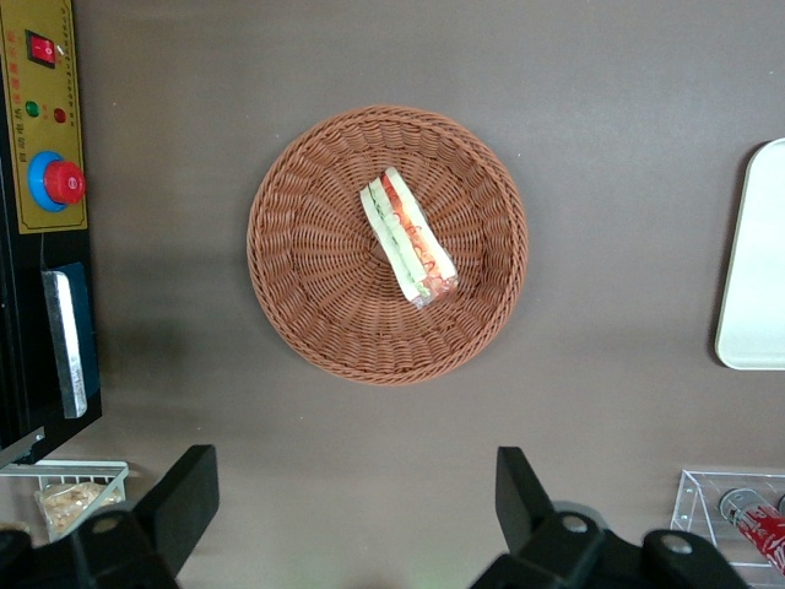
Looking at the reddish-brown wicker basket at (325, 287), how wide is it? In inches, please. 11.4
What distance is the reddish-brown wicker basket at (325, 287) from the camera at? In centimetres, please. 55.0
